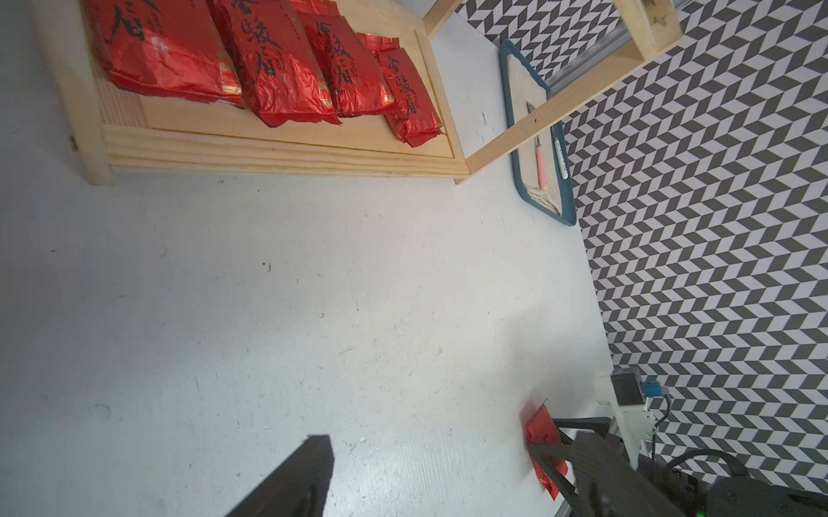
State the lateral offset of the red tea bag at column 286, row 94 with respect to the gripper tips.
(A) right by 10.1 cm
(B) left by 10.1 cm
B
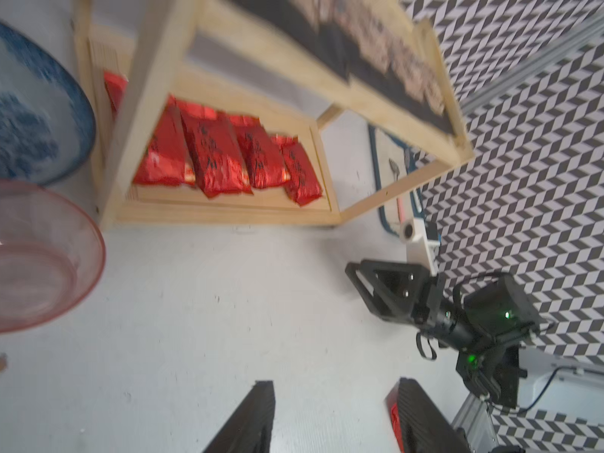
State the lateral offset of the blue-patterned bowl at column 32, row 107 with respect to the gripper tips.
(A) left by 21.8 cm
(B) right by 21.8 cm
A
